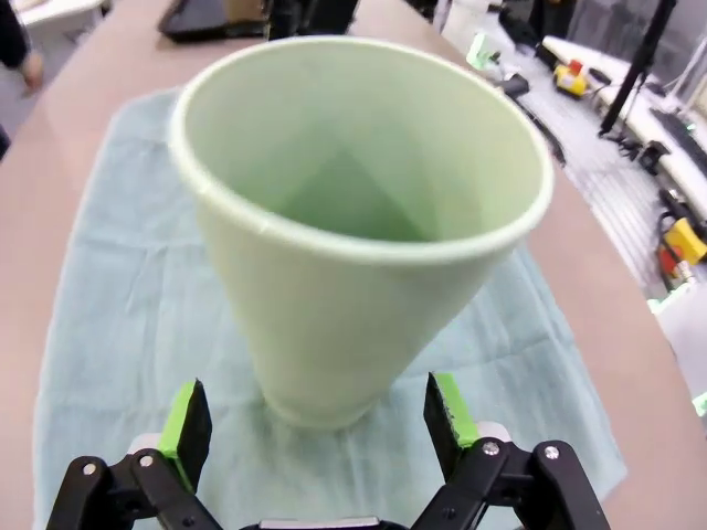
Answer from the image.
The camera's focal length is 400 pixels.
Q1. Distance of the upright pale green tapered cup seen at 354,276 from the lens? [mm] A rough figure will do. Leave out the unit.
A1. 62

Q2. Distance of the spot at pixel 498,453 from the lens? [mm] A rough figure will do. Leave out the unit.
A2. 93

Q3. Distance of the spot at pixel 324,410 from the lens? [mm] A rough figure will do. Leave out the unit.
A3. 153

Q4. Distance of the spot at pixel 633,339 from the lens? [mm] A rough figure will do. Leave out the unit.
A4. 262

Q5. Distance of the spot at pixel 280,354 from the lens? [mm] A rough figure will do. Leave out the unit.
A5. 107

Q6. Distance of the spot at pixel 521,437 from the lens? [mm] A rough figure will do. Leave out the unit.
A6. 195

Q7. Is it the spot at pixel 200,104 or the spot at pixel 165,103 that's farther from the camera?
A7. spot at pixel 165,103

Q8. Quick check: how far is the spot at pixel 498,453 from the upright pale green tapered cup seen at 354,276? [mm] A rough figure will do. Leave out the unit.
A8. 69

